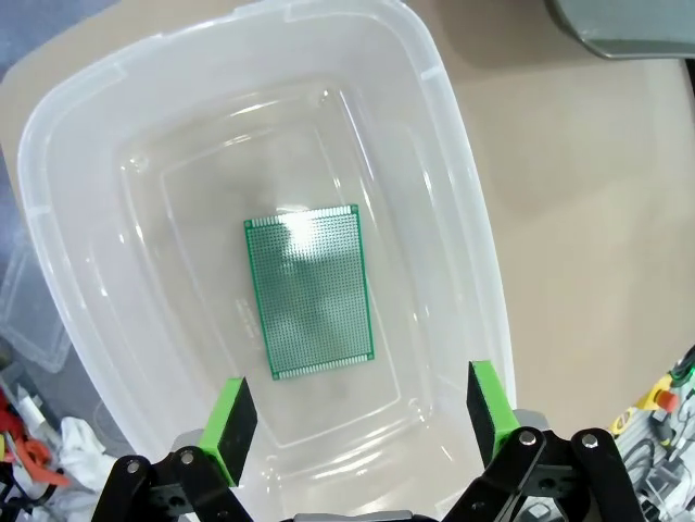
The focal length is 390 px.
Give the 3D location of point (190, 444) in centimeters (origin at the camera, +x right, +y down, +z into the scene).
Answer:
(-5.1, 5.8, 11.2)

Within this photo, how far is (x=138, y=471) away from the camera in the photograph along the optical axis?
96 mm

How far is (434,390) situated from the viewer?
12.73 inches

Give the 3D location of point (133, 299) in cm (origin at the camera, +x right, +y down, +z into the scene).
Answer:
(-15.4, 2.3, 25.4)

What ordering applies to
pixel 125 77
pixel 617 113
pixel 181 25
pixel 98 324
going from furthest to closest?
pixel 617 113 → pixel 181 25 → pixel 98 324 → pixel 125 77

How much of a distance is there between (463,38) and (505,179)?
122 millimetres

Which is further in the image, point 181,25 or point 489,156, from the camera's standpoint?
point 489,156

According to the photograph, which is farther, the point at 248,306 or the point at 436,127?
the point at 248,306

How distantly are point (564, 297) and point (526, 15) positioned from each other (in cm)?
26.9

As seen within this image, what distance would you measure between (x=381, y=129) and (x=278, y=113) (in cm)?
7.2

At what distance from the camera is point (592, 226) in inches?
13.28

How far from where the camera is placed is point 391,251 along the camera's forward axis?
29.1 centimetres

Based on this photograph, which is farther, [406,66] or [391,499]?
[391,499]

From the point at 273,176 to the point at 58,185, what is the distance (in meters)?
0.14

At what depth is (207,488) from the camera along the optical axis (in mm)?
91

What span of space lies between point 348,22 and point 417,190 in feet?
0.36

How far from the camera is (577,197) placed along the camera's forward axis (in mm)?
326

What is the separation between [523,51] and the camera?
285 mm

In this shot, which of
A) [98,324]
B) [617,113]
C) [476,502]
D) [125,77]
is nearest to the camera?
[476,502]

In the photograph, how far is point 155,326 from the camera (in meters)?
0.26

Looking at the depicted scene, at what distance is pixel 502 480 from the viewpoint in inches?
3.27

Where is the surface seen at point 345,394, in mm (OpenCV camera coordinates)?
(-1, 103, 307)

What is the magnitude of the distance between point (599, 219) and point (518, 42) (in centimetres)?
18.9
